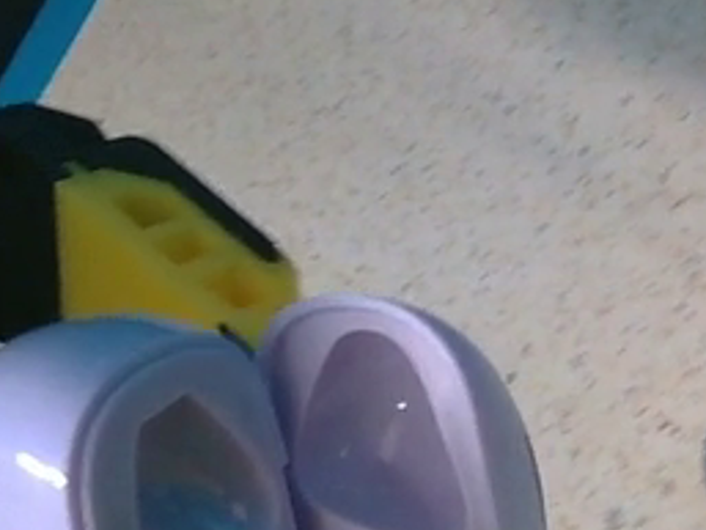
Checking: how far is the spot at pixel (x=201, y=37) from my camera right now?
1) 56.3 centimeters 2) 34.1 centimeters
1) 56.3 centimeters

Let me know how far beyond the spot at pixel (x=471, y=322) the spot at pixel (x=289, y=251) sits along the viewing direction.
1) 14.9 centimeters 2) 7.8 centimeters
2) 7.8 centimeters

Say which is nearer to the lens: the spot at pixel (x=611, y=26) or the spot at pixel (x=92, y=374).
1) the spot at pixel (x=92, y=374) 2) the spot at pixel (x=611, y=26)
1) the spot at pixel (x=92, y=374)

please estimate depth for the spot at pixel (x=641, y=72)
1) 37.2 centimeters 2) 21.9 centimeters
1) 37.2 centimeters

How far away does the spot at pixel (x=638, y=100) sit from the point where this was shot?
1) 17.7 centimeters 2) 25.6 centimeters 3) 36.9 centimeters 4) 12.3 centimeters
3) 36.9 centimeters

How far apart are the spot at pixel (x=289, y=251) and the spot at pixel (x=641, y=72) in real space, point to point?
1) 30.5 centimeters 2) 9.6 centimeters 3) 54.1 centimeters 4) 17.1 centimeters
4) 17.1 centimeters

Report the point-to-point distance between the spot at pixel (x=201, y=37) and the spot at pixel (x=92, y=374).
1) 16.9 centimeters 2) 24.3 centimeters 3) 34.9 centimeters 4) 50.1 centimeters
4) 50.1 centimeters

